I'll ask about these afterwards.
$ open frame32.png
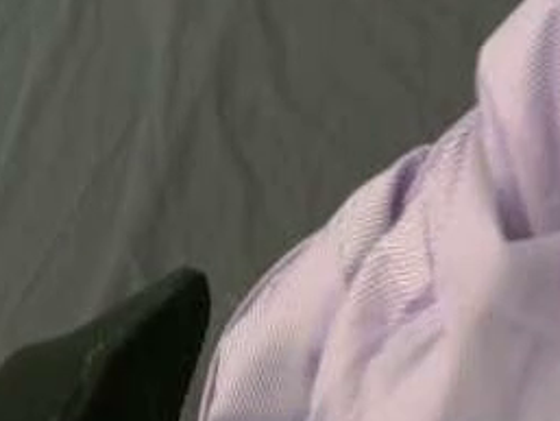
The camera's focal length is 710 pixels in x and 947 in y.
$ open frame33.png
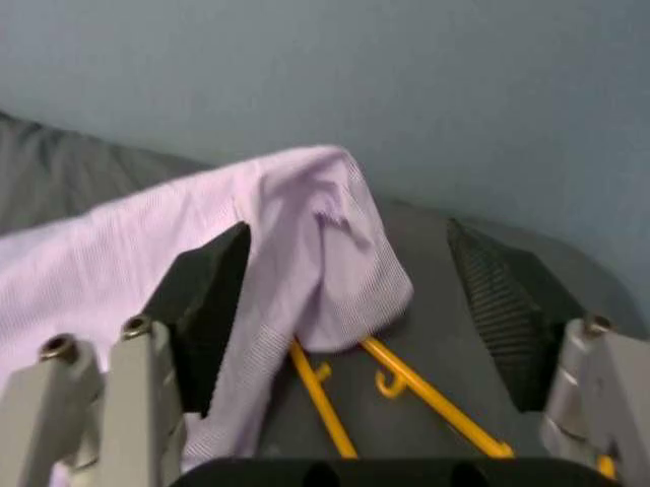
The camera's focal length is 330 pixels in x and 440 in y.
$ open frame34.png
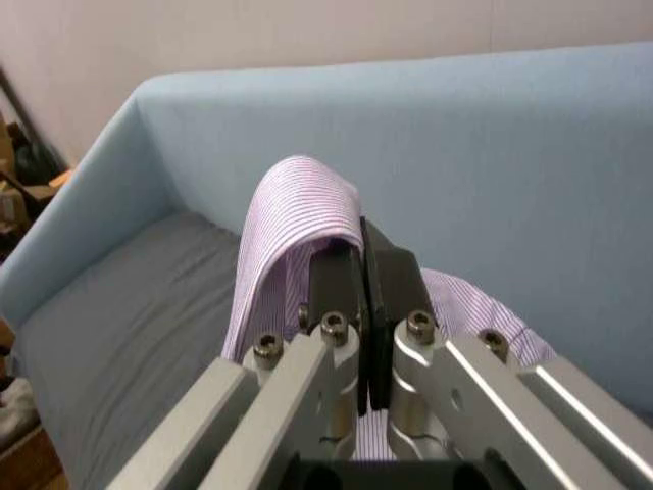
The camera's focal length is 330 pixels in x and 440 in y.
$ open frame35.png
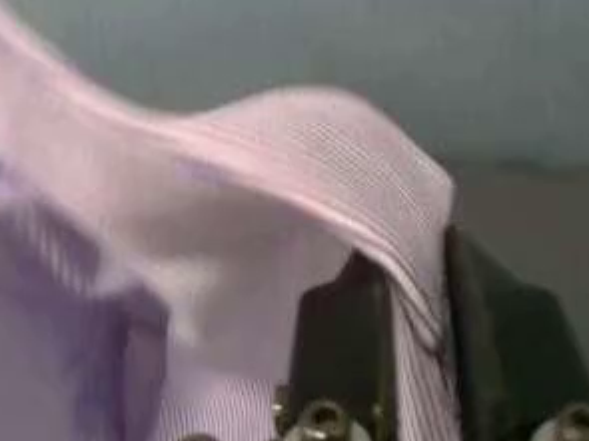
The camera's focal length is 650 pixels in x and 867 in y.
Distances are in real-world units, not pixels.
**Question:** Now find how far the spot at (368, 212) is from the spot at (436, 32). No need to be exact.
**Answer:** 0.28 m

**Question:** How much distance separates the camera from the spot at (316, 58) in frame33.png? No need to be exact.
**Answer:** 0.39 m

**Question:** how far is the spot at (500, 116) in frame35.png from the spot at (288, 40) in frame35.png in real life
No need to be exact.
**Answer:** 0.14 m

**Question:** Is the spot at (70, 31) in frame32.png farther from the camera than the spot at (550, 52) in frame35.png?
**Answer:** yes

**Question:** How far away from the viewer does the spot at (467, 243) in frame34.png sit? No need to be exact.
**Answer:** 0.61 m

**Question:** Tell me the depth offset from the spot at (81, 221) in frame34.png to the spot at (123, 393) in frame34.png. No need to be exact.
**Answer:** -0.40 m

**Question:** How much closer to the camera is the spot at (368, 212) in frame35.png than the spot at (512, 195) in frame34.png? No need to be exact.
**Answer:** 0.39 m

